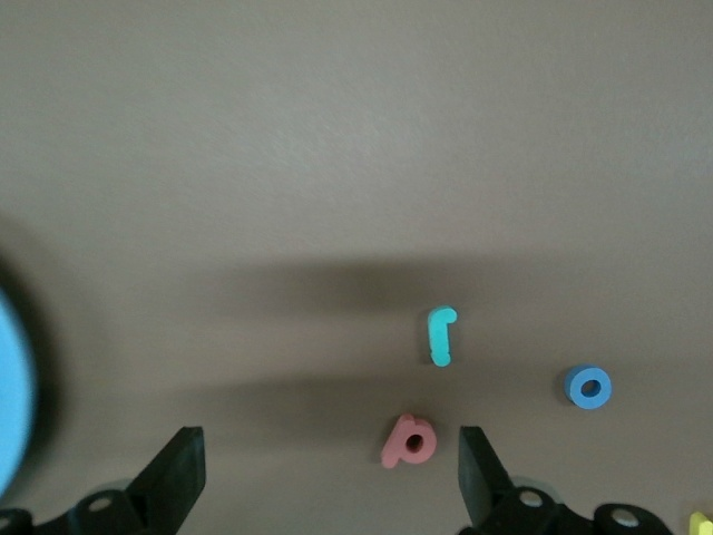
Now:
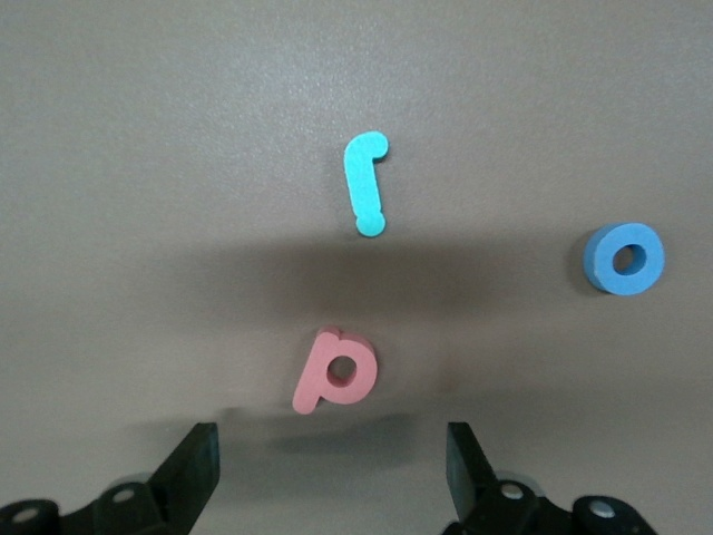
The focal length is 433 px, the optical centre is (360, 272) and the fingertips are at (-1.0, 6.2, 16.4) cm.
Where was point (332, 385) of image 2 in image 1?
[408, 451]
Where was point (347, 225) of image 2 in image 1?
[426, 357]
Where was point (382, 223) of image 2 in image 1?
[449, 359]
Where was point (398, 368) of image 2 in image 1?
[449, 442]
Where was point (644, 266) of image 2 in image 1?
[599, 393]
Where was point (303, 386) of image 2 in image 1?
[389, 450]
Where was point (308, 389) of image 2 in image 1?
[392, 453]
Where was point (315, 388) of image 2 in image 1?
[397, 452]
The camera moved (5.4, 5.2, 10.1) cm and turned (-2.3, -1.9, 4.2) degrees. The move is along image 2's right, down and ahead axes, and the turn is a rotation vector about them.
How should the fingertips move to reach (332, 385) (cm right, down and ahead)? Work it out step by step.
Match in image 1: (408, 451)
Lens distortion: small
Without the rotation = (408, 451) rotated by (2.3, 1.9, -4.2) degrees = (434, 427)
Shift in x = 434 − 332 = 102 px
Pixels from centre = 434 − 360 = 74 px
Depth = (focal length × move right − pixels from centre × move ahead) / shift = (433 × 5.4 − 74 × 10.1) / 102 = (2338.2 − 747.4) / 102 = 1590.8 / 102 = 15.6 cm
Right of the camera = (x − centre x) × depth / focal length = (332 − 360) × 15.6 / 433 = -1.0 cm
Down from the camera = (y − centre y) × depth / focal length = (385 − 272) × 15.6 / 433 = 4.1 cm
From the fingertips = (right, down, depth) − fingertips = (-1.0, 4.1, 15.6) − (-1.0, 6.2, 16.4) = (0.0, -2.1, -0.8) cm
Would the fingertips close on that exact spot? no
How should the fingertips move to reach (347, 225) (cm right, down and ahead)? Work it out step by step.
Match in image 1: (426, 357)
Lens distortion: small
Without the rotation = (426, 357) rotated by (2.3, 1.9, -4.2) degrees = (446, 334)
Shift in y = 334 − 225 = 109 px
Pixels from centre = 334 − 272 = 62 px
Depth = (focal length × move down − pixels from centre × move ahead) / shift = (433 × 5.2 − 62 × 10.1) / 109 = (2251.6 − 626.2) / 109 = 1625.4 / 109 = 14.9 cm
Right of the camera = (x − centre x) × depth / focal length = (347 − 360) × 14.9 / 433 = -0.4 cm
Down from the camera = (y − centre y) × depth / focal length = (225 − 272) × 14.9 / 433 = -1.6 cm
From the fingertips = (right, down, depth) − fingertips = (-0.4, -1.6, 14.9) − (-1.0, 6.2, 16.4) = (0.6, -7.8, -1.5) cm
Would the fingertips close on that exact spot? no
